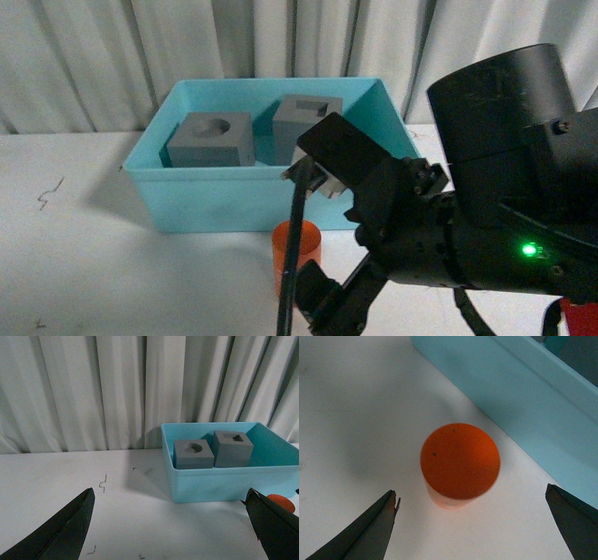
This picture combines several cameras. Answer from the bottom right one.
Query: narrower than 3 cm, the orange cylinder at x=460, y=460?
Result: No.
